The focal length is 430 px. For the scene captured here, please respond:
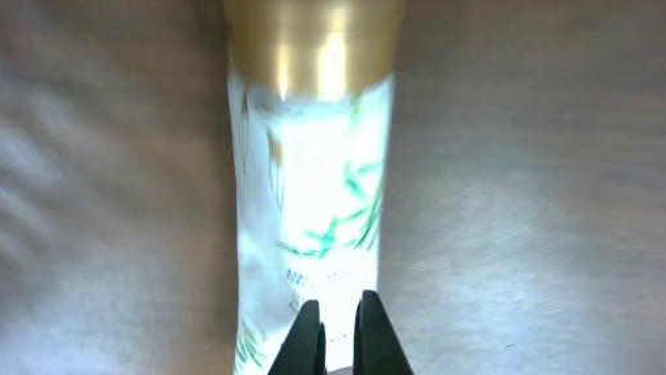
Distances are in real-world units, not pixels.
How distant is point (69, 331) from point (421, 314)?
196mm

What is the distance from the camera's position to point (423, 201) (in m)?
0.191

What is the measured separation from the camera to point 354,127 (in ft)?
0.403

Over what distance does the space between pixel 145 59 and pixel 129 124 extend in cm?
2.9

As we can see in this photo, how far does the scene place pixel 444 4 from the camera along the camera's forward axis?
14.4 cm

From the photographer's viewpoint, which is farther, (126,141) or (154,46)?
(126,141)

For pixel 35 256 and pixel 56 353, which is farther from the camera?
pixel 56 353

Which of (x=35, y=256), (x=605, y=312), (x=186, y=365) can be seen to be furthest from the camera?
(x=186, y=365)

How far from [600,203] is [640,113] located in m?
0.044

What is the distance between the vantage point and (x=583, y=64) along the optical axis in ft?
0.512

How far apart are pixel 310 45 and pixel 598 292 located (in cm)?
21.0

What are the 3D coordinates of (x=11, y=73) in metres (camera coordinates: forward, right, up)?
(0.154, -0.120, 0.042)

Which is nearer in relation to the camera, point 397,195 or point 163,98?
point 163,98

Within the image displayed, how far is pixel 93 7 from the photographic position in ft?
0.466

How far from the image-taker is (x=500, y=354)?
254mm

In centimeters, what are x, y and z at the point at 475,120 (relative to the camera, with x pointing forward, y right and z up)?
(16.9, 5.7, 2.7)

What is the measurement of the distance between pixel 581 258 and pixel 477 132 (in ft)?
0.314

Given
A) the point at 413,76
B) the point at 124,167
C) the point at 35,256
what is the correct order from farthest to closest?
the point at 35,256, the point at 124,167, the point at 413,76

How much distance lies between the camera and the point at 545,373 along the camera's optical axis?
266 millimetres

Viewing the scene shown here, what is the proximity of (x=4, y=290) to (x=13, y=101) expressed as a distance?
0.115 meters

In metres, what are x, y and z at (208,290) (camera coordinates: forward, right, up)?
(0.221, -0.064, -0.053)

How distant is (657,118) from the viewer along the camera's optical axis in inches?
6.66

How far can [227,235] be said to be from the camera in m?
0.200
